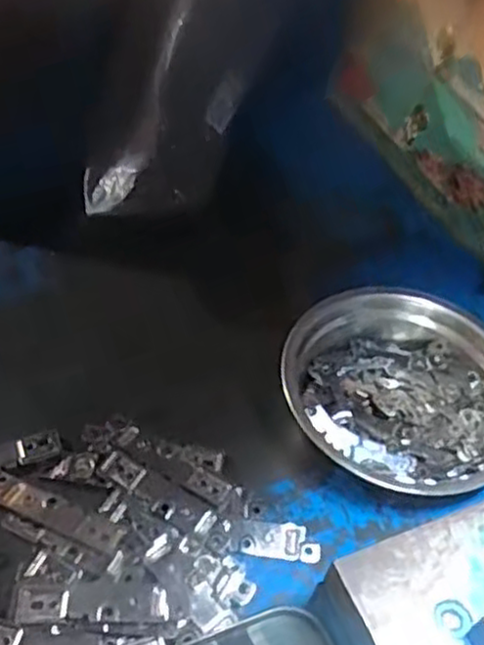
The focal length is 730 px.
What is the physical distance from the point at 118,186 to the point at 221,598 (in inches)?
11.42

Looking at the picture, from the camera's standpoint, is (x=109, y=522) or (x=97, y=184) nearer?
(x=109, y=522)

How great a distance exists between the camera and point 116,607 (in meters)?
0.374

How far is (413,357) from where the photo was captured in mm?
490

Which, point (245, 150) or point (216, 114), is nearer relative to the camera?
point (216, 114)

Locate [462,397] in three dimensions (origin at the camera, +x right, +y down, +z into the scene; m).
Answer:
(0.137, 0.047, 0.466)

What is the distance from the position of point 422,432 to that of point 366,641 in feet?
0.536

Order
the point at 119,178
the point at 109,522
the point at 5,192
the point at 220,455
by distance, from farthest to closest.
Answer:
the point at 5,192, the point at 119,178, the point at 220,455, the point at 109,522

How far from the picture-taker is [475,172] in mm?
563

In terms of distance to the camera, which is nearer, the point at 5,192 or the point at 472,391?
the point at 472,391

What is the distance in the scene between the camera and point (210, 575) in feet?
1.304

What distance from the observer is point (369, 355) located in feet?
1.613

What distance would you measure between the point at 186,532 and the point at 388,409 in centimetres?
14.6

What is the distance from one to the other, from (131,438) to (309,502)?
0.116 meters

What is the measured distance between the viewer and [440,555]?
1.048 ft

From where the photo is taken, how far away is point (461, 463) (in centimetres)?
43.1

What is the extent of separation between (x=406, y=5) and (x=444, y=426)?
12.86 inches

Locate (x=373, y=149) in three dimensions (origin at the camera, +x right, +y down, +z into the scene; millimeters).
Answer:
(119, -158, 681)

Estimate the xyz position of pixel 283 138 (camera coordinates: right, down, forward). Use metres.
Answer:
(0.036, -0.163, 0.656)

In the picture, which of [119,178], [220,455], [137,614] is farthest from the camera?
[119,178]

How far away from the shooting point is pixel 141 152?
540 mm

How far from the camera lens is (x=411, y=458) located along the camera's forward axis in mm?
437

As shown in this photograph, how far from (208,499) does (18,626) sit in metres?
0.125
